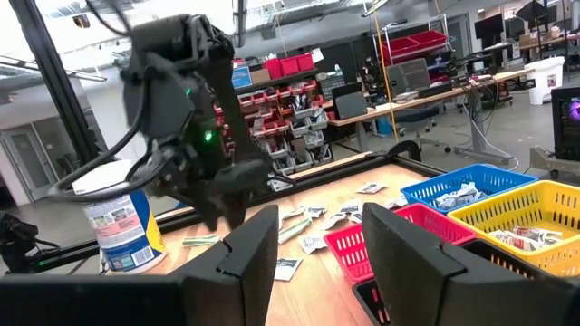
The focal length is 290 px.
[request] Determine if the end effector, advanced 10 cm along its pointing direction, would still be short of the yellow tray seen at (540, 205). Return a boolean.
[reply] True
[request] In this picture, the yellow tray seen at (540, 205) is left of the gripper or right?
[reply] The yellow tray seen at (540, 205) is positioned to the gripper's right.
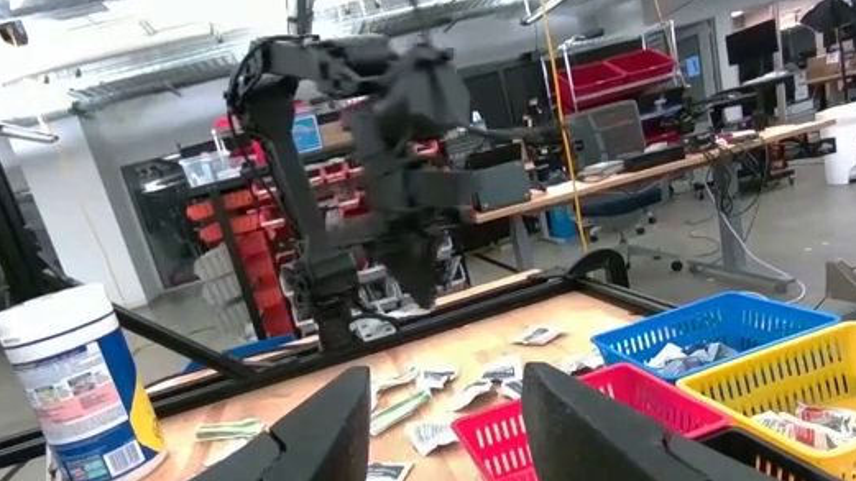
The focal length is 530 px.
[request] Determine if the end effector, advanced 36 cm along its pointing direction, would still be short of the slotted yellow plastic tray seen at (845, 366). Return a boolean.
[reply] False
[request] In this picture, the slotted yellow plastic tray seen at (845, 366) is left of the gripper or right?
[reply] The slotted yellow plastic tray seen at (845, 366) is positioned to the gripper's right.
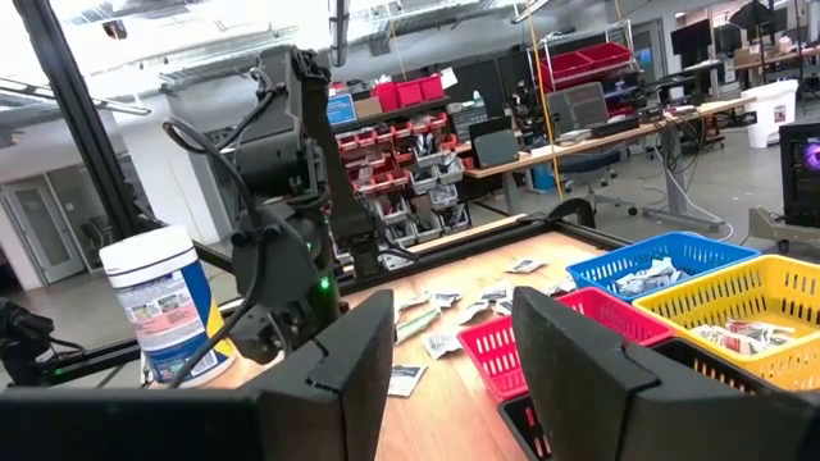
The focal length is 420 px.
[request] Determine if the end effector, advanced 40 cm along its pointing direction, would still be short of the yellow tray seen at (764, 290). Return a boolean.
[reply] False
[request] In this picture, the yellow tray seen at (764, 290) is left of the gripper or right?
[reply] The yellow tray seen at (764, 290) is positioned to the gripper's right.
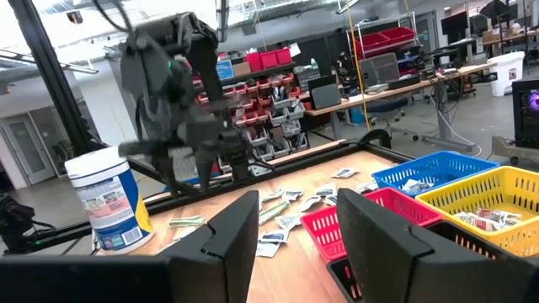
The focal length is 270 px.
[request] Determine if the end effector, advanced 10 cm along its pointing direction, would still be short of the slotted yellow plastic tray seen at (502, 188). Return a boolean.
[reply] True
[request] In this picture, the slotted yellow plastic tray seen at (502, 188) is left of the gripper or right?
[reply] The slotted yellow plastic tray seen at (502, 188) is positioned to the gripper's right.
